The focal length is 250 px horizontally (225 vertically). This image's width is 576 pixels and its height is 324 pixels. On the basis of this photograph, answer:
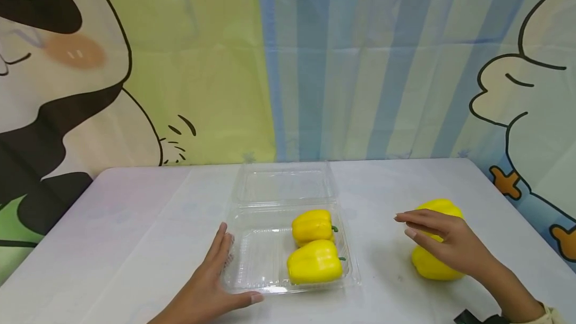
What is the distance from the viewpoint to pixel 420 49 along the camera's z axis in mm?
481

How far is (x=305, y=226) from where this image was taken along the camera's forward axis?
442mm

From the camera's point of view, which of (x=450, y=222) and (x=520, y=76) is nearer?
(x=450, y=222)

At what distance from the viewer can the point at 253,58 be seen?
1.579 ft

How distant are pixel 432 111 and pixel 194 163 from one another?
621 mm

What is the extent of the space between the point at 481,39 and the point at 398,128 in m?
0.260

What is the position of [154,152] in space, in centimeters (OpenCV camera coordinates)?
(-32.6, -2.7, 64.6)

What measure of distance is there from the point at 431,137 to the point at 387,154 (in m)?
0.124

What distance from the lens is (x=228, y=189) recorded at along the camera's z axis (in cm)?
59.8

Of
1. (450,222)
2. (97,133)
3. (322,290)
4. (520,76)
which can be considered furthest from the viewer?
(97,133)

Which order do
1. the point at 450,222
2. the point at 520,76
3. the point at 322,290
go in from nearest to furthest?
1. the point at 450,222
2. the point at 322,290
3. the point at 520,76

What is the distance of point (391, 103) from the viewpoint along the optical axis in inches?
21.95

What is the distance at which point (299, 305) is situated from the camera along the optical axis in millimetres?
400

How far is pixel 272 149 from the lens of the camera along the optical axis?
65.6cm

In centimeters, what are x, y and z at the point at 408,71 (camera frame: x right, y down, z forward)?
(25.9, -21.6, 50.9)

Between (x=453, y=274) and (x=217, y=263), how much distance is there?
0.391 meters

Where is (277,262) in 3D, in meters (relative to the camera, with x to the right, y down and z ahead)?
(-0.019, 0.202, 0.463)

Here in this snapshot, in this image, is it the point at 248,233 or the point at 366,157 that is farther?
the point at 366,157

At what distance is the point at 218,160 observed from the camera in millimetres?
679

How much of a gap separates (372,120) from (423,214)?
0.294 meters

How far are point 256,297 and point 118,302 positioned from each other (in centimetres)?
24.4

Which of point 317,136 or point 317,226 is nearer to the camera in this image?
point 317,226

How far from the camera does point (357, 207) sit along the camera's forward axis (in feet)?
1.798
